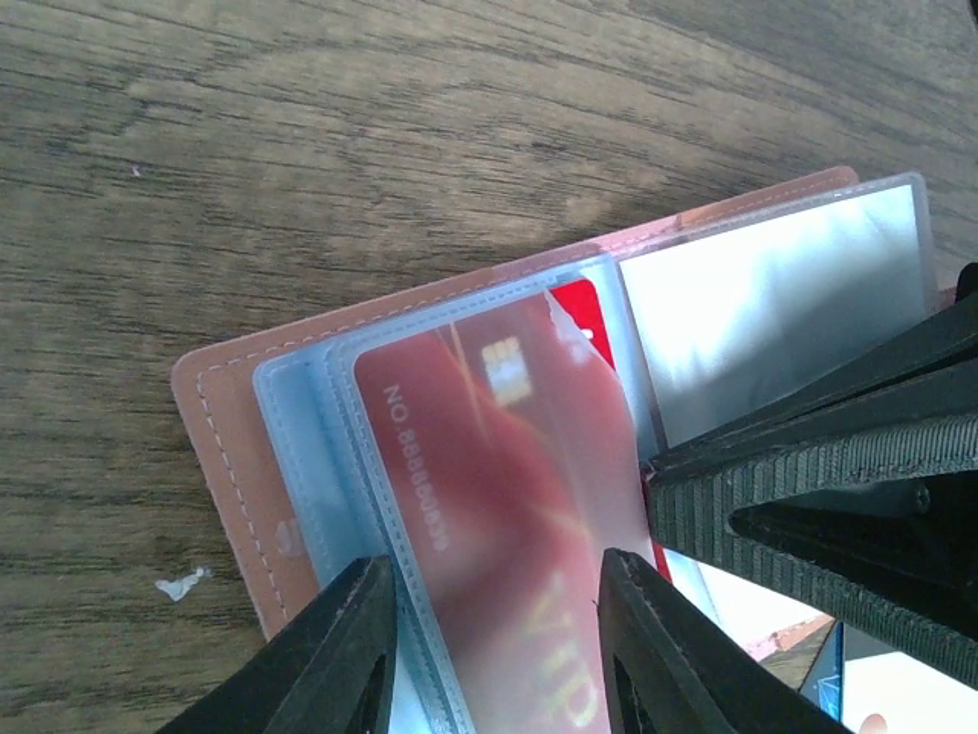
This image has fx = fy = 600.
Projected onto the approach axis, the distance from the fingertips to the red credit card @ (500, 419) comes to 1.8 cm.
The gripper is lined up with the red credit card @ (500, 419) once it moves 0.0 cm right and 2.1 cm up.
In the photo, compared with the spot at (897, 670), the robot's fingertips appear higher.
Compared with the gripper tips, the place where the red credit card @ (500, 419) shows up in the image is higher.
